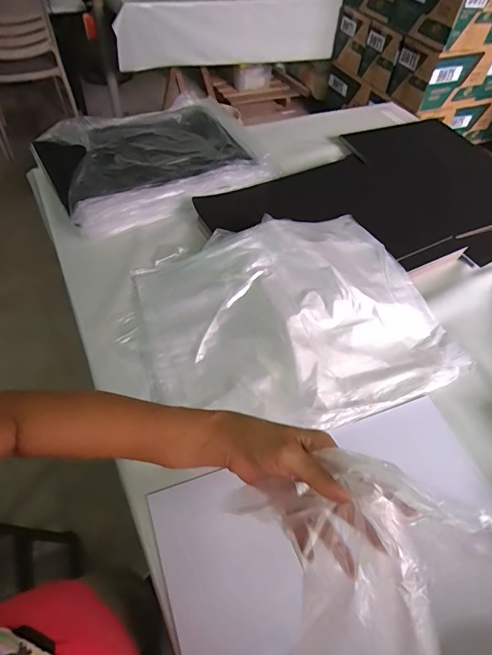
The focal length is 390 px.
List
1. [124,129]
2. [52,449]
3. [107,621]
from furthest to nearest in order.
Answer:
[124,129] > [107,621] > [52,449]

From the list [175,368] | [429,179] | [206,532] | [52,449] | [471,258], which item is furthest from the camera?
[429,179]

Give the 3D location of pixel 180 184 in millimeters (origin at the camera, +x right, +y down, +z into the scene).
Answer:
(-166, -363, 995)

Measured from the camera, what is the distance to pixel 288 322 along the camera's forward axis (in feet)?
2.455

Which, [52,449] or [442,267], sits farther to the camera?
[442,267]

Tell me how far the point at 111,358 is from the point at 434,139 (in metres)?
1.155

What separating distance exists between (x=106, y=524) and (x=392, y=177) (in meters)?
1.463

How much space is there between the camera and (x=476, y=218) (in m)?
1.349

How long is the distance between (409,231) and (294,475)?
4.091ft

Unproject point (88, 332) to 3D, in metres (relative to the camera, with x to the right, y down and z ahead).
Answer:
(-0.307, 0.009, 0.767)

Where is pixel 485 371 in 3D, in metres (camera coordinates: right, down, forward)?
(0.465, 0.086, 0.762)

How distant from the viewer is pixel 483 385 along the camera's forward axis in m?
0.743

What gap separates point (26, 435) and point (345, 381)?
0.523m

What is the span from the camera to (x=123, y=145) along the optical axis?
3.558 feet

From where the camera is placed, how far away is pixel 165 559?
564 mm

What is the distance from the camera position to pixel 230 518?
0.590m

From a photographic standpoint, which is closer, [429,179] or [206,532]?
[206,532]

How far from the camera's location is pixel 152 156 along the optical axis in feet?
3.524

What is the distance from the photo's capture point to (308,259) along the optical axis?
826 millimetres

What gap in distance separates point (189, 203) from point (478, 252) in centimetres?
72.1

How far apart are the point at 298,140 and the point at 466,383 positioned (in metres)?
0.882

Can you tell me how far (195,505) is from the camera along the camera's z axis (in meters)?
0.586
